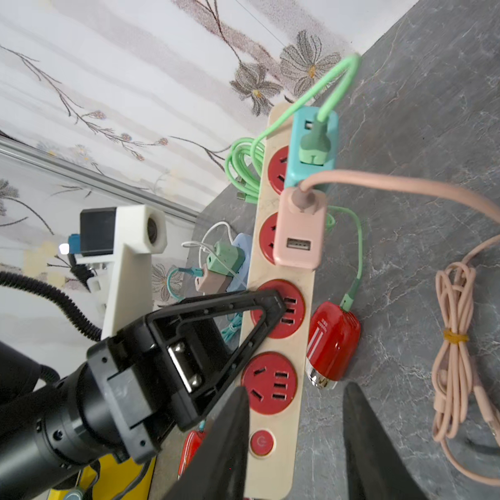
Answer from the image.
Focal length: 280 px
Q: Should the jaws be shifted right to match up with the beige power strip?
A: no
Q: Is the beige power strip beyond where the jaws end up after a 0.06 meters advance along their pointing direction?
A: no
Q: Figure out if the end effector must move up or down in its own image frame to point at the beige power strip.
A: down
